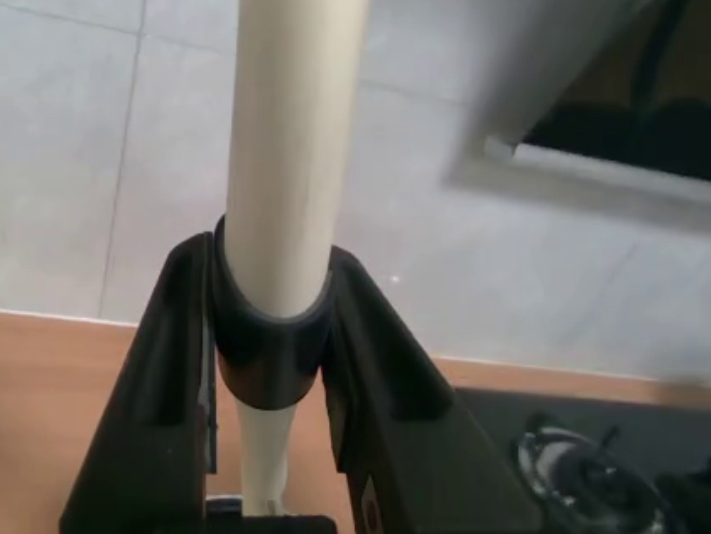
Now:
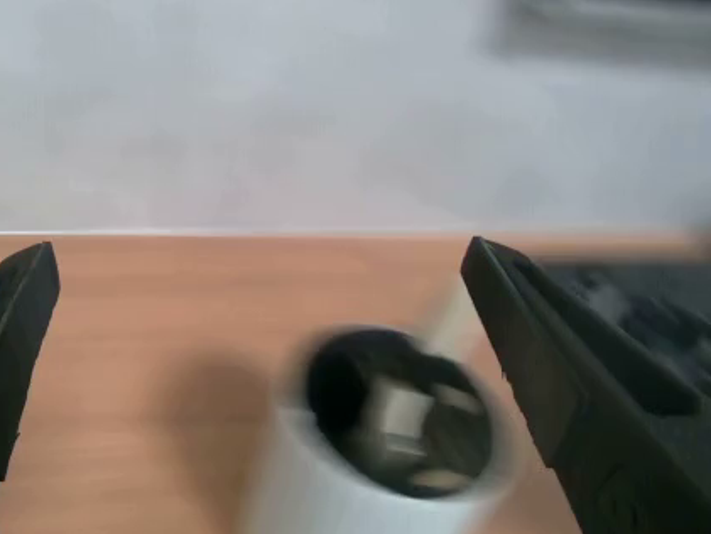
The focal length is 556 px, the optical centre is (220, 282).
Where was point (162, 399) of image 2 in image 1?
[28, 503]
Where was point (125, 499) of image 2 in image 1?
out of view
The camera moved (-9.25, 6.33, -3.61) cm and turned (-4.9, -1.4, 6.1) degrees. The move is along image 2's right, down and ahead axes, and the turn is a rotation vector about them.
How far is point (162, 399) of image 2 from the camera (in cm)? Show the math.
In image 1: (28, 503)
Lens distortion: small
Corrected for the turn = (28, 503) rotated by (4.9, 1.4, -6.1) degrees = (70, 466)
Disparity in x = 70 - 162 = -92 px
Pixels from centre = 70 - 220 = -150 px
Depth = (focal length * move right - pixels from centre * move ahead) / disparity = (556 * (-9.25) - (-150) * (-3.61)) / (-92) = (-5143 - 541.5) / (-92) = -5684.5 / (-92) = 61.8 cm
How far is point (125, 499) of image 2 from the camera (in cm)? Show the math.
In image 1: out of view, so can't triangulate
Depth: about 50.4 cm
